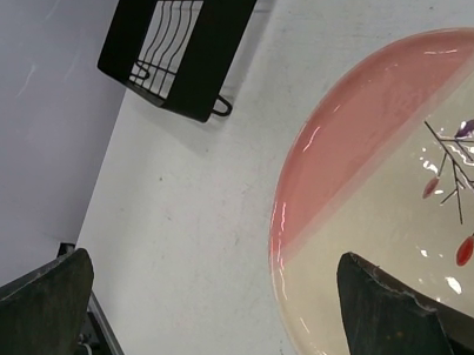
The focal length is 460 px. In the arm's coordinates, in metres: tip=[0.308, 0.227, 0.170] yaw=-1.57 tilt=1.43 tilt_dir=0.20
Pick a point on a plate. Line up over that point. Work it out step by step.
Plate: pixel (451, 161)
Going straight down, the gripper lands at: (465, 320)
Error right in the picture ≈ 0.022 m (measured in the arm's xy plane; from this camera angle, the point appears left of the landing spot)
Error up in the picture ≈ 0.074 m
Picture right, in the arm's axes = (cos(yaw), sin(yaw)) = (cos(-1.57), sin(-1.57)) = (0.001, -1.000)
Picture up, in the arm's axes = (-sin(yaw), cos(yaw)) = (1.000, 0.001)
Move = error right × picture right + error up × picture up = 0.022 × (0.001, -1.000) + 0.074 × (1.000, 0.001) = (0.074, -0.022) m
New position = tip + move = (0.308, 0.227) + (0.074, -0.022) = (0.382, 0.205) m
Length of the move = √(0.074² + (-0.022)²) = 0.077 m
Lined up before moving (within 0.02 m)? 0.077 ≥ 0.02, so no
